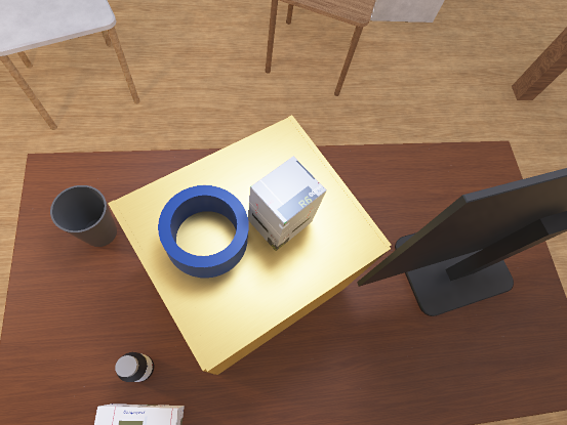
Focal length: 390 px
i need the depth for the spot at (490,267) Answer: 798 mm
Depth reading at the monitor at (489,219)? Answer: 436 mm
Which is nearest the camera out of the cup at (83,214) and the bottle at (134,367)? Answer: the bottle
